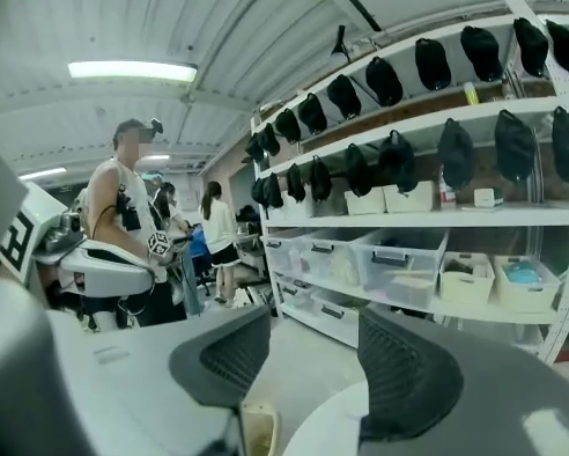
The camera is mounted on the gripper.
the surface at (220,226) depth estimate ... 190 centimetres
the surface at (245,169) ↔ the surface at (274,219) distance ... 104 centimetres
further back: the surface at (298,289) or the surface at (404,130) ... the surface at (298,289)
the surface at (245,169) range from camera ... 215 centimetres
depth reading for the surface at (430,161) ... 89 centimetres
farther item, the surface at (274,219) vs the surface at (224,222) ... the surface at (224,222)
